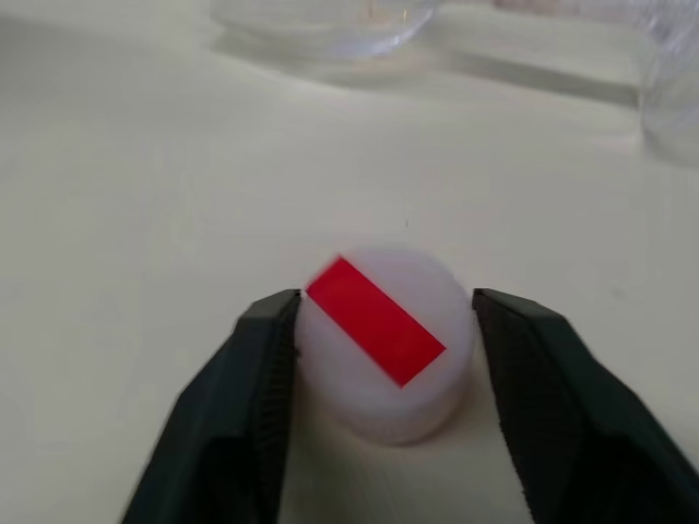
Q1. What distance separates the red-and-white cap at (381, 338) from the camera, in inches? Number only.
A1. 3

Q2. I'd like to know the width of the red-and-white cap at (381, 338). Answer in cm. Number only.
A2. 4

